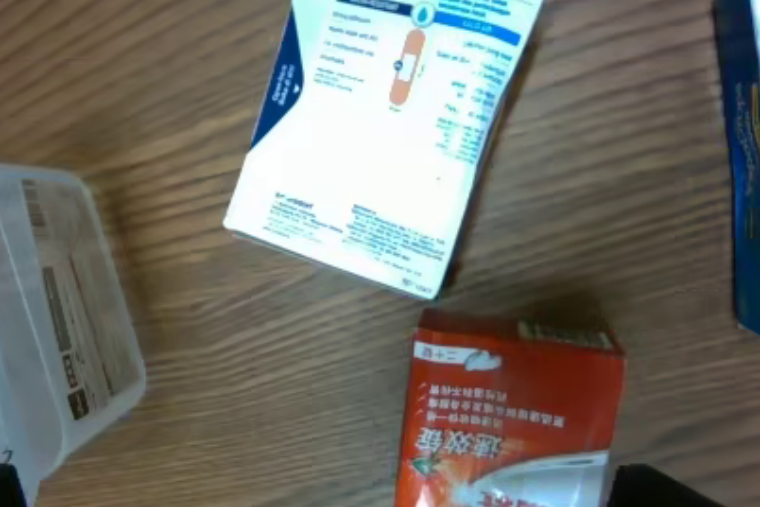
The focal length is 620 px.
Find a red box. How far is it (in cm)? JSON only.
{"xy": [515, 381], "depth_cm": 21.2}
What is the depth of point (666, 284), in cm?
22.2
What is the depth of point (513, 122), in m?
0.229
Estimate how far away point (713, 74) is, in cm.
20.9
